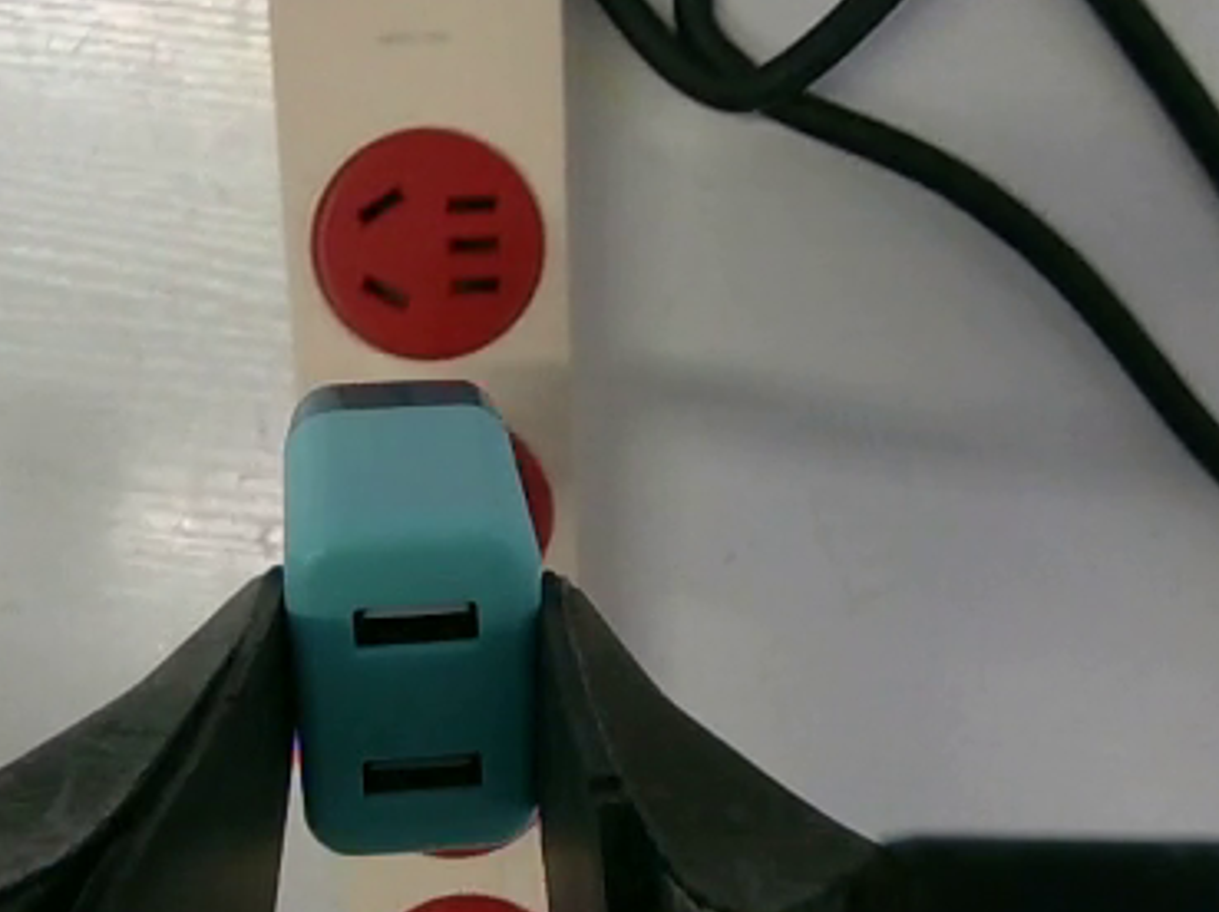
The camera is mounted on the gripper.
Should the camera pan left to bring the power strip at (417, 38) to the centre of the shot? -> Yes
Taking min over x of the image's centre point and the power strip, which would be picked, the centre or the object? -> The object
